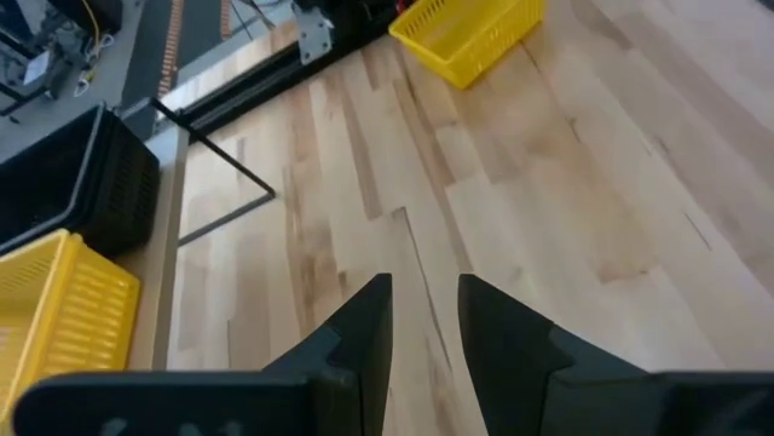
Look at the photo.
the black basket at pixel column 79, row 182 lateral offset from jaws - left by 220 mm
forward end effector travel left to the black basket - 157 mm
